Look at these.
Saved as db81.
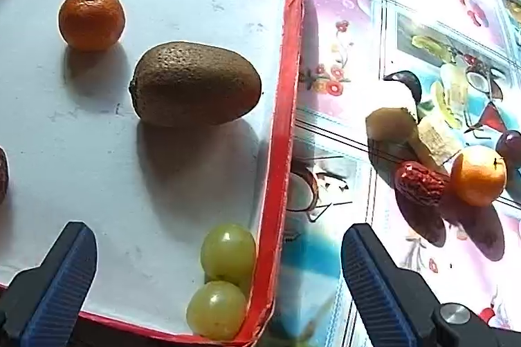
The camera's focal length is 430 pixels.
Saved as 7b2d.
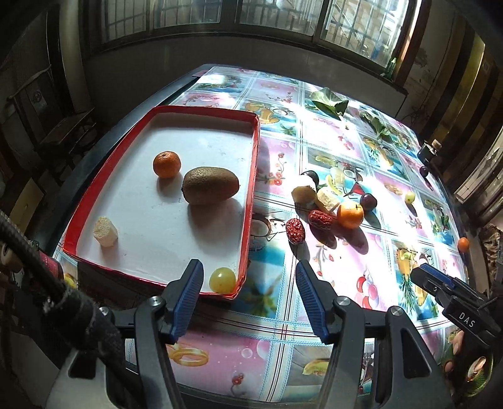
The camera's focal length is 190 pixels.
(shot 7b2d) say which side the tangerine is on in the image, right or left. left
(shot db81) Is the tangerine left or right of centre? left
